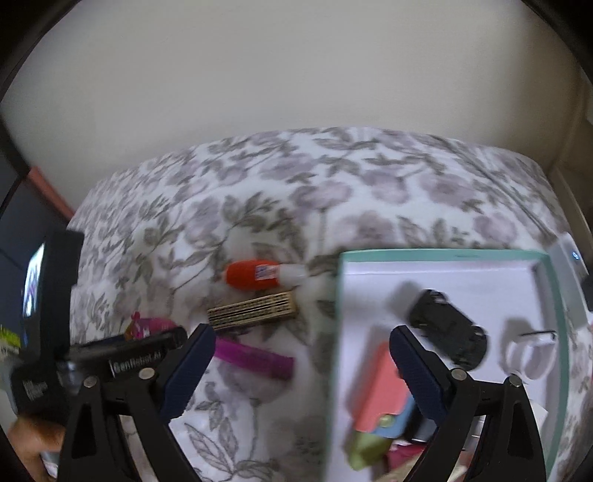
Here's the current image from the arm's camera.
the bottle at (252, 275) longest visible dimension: 0.075 m.
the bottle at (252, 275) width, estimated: 0.026 m.
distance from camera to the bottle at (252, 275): 0.197 m.
